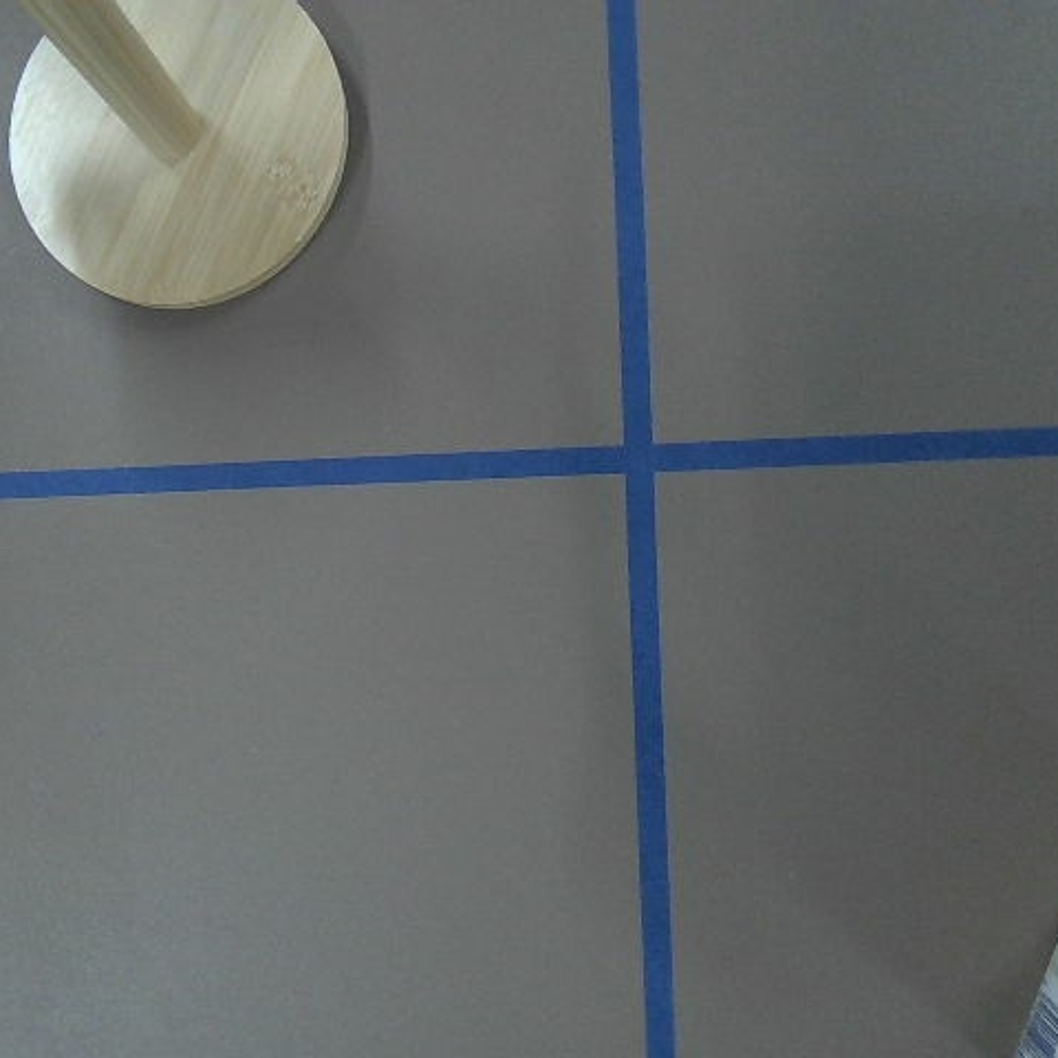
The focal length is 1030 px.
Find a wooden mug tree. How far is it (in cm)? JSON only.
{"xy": [179, 126], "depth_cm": 35.2}
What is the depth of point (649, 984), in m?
0.361
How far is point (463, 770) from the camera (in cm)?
37.0
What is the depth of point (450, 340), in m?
0.372
